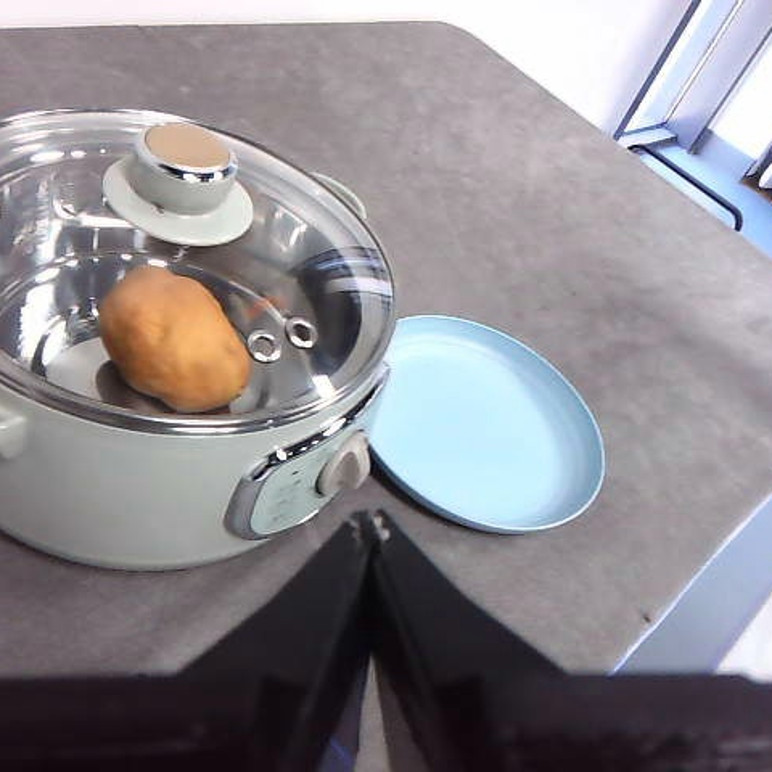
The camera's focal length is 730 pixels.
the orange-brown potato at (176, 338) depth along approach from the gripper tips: 10.1 inches
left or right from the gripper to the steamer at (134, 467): left
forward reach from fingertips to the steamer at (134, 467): 6.5 inches
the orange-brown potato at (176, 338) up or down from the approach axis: down
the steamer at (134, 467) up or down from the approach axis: down
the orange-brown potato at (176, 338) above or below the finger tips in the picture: above
